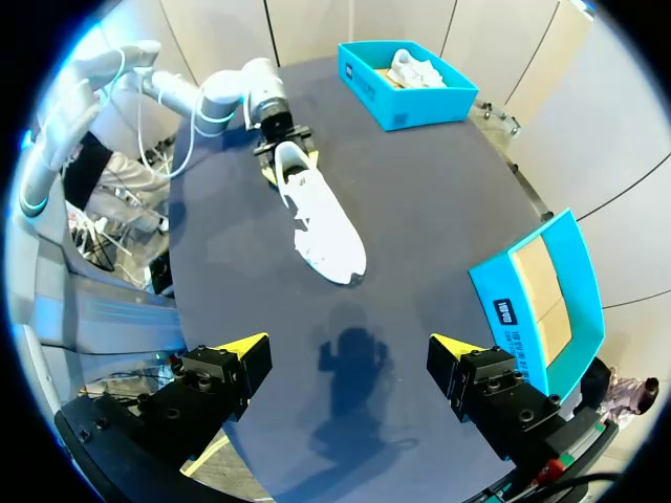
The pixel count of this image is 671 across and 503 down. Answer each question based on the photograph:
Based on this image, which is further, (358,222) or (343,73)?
(343,73)

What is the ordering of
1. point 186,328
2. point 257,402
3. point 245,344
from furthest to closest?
point 186,328
point 257,402
point 245,344

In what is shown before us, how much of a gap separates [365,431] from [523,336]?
0.352 meters

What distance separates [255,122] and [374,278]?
0.446 meters

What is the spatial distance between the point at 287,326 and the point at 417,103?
0.596 m

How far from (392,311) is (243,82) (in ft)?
2.041

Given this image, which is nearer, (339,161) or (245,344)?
(245,344)

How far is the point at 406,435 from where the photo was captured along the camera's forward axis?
1.102 ft

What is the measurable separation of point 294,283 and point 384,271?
176 mm

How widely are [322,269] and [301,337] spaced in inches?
5.38

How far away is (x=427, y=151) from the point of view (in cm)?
50.5

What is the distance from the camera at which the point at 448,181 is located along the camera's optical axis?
1.581ft

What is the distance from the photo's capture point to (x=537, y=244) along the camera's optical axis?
1.431 ft

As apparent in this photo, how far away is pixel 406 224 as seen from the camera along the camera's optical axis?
0.451 meters

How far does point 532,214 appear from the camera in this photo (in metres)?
0.469

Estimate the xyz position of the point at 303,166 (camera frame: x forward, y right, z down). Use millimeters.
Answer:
(429, -99, -193)

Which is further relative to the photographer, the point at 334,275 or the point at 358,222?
the point at 358,222

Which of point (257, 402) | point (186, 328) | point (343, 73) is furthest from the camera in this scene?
point (343, 73)

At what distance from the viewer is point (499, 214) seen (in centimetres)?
46.4

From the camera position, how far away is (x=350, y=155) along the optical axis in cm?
49.5

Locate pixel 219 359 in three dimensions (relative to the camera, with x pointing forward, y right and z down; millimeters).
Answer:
(65, -49, 38)

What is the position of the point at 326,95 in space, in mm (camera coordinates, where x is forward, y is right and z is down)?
(565, -76, -517)

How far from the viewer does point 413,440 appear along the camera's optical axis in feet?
1.087
